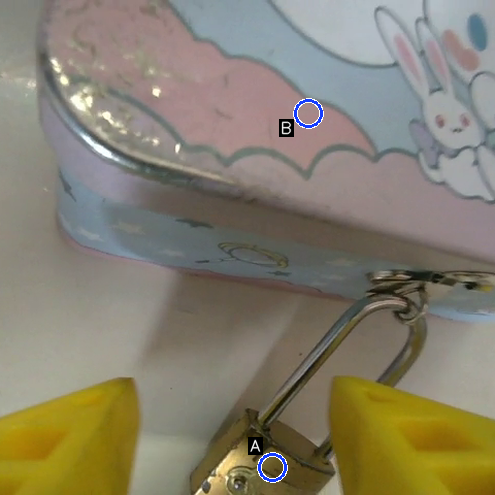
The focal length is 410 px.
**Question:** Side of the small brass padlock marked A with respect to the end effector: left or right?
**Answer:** right

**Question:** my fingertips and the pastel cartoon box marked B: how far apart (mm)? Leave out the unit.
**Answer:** 66

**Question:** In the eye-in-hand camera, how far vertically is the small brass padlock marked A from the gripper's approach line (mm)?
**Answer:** 25 down

